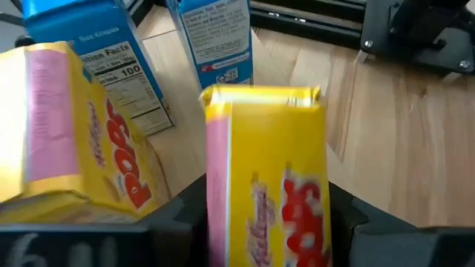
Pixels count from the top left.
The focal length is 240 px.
The yellow cereal box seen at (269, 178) lies roughly 0.048 metres from the fingertips.
